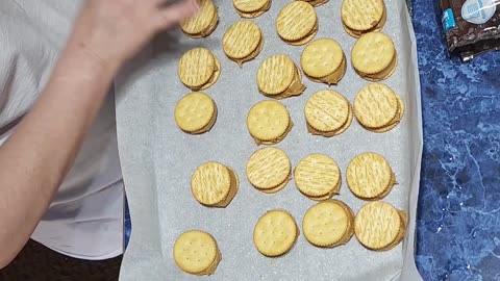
How wide should I open the fingers to get around the sandwich cookie @ <327, 113>? Round it. Use a full sentence.

The estimated width of the sandwich cookie @ <327, 113> is 5 cm.

How much jaw opening does the round cookie @ <328, 224> require? Round it. Use a full sentence.

In reality, the round cookie @ <328, 224> is 4 cm wide.

what is distance of the round cookie @ <328, 224> to the camera
Round it. Use a full sentence.

The depth of the round cookie @ <328, 224> is 107 cm.

